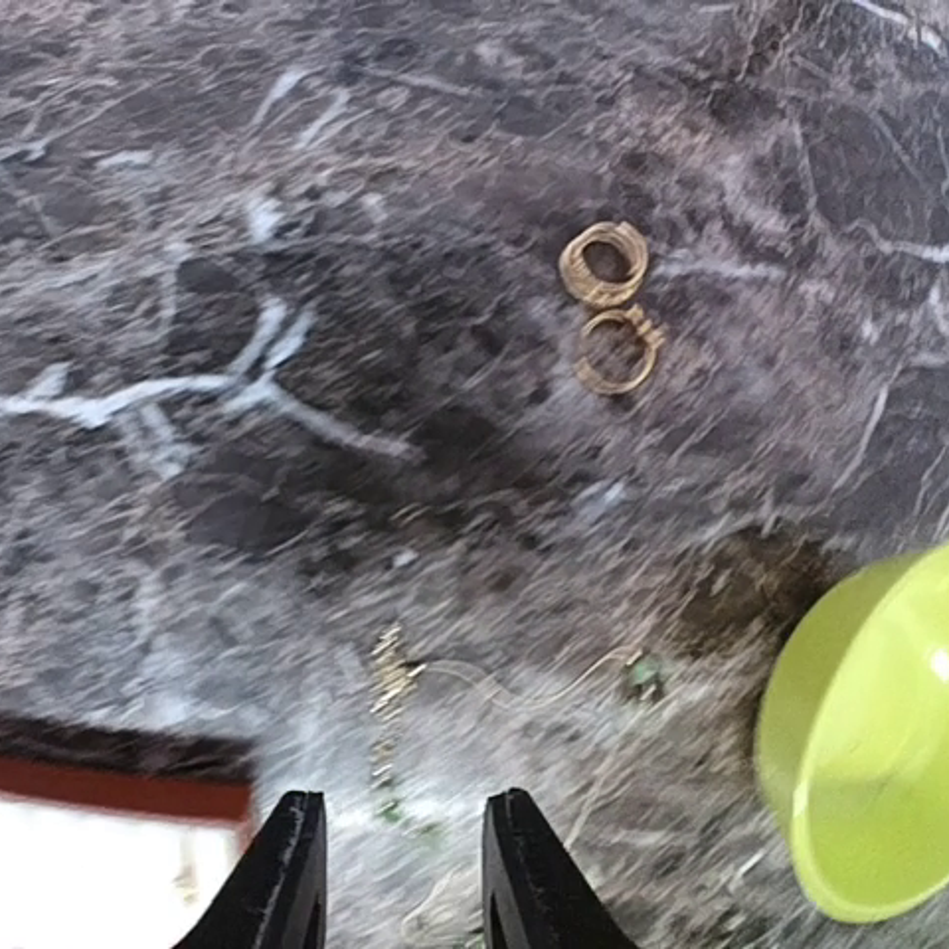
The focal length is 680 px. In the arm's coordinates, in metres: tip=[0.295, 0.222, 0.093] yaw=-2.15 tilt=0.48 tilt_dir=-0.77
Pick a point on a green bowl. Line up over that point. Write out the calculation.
Green bowl: at (906, 700)
Going straight down, the gripper lands at: (375, 678)
Gap right in the image ≈ 0.175 m
Gap up in the image ≈ -0.022 m
Image right, in the arm's axes = (cos(yaw), sin(yaw)) = (cos(-2.15), sin(-2.15)) = (-0.547, -0.837)
Image up, in the arm's axes = (-sin(yaw), cos(yaw)) = (0.837, -0.547)
Move = gap right · image right + gap up · image up = 0.175 · (-0.547, -0.837) + (-0.022) · (0.837, -0.547) = (-0.114, -0.134) m
Goal = tip + move = (0.295, 0.222) + (-0.114, -0.134) = (0.181, 0.088) m
Distance to move = √((-0.114)² + (-0.134)²) = 0.176 m
Lined up before moving (within 0.02 m)? 0.176 ≥ 0.02, so no
